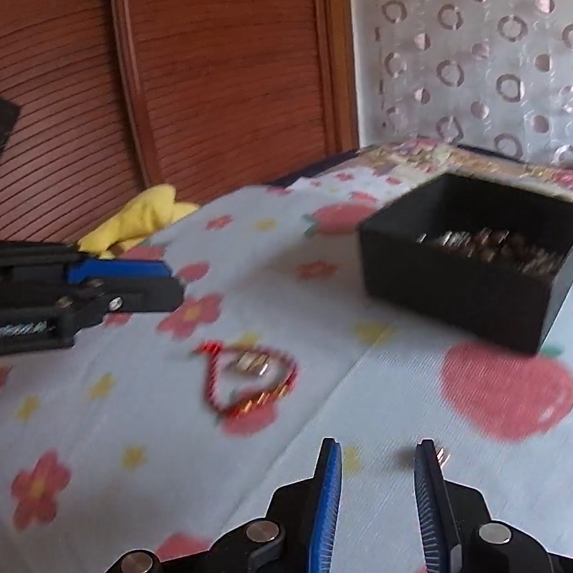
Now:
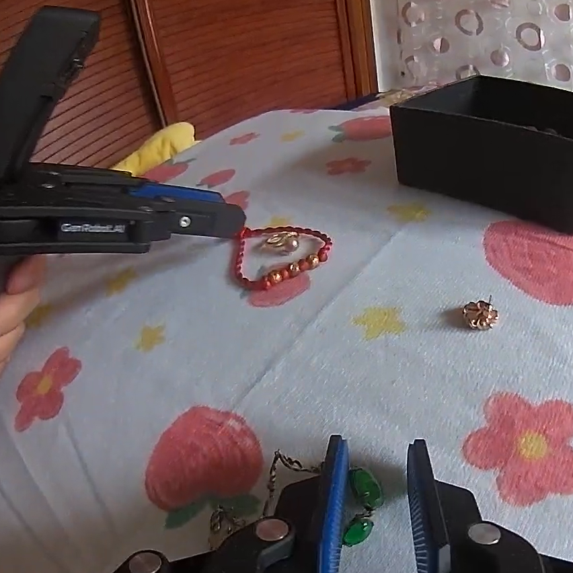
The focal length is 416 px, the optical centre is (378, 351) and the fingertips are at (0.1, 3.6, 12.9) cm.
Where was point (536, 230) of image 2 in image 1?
[494, 353]
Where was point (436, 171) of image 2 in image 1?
[400, 290]
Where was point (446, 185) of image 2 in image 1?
[410, 302]
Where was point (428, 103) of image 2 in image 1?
[394, 217]
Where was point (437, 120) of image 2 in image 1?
[400, 245]
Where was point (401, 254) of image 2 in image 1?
[364, 383]
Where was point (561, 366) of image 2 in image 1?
[502, 508]
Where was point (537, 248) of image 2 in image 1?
[492, 377]
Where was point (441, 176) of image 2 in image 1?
[405, 294]
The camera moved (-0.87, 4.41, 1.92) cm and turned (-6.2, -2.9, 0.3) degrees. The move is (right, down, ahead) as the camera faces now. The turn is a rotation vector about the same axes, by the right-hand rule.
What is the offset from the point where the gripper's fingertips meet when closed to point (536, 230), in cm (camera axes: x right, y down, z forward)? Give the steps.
In image 1: (494, 353)
Lens distortion: too large to triangulate
Depth by eye ≈ 21.6 cm
Right of the camera ≈ 9.0 cm
Down from the camera ≈ -6.9 cm
Offset = (right, down, depth) − fingertips = (9.0, -6.9, 21.6) − (0.1, 3.6, 12.9) = (8.9, -10.5, 8.7) cm
Between the fingers? no
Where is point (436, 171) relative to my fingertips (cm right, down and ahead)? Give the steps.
In image 1: (400, 290)
Lens distortion: too large to triangulate
Depth by eye ≈ 24.0 cm
Right of the camera ≈ 3.6 cm
Down from the camera ≈ -11.2 cm
Offset = (right, down, depth) − fingertips = (3.6, -11.2, 24.0) − (0.1, 3.6, 12.9) = (3.5, -14.8, 11.1) cm
Between the fingers? no
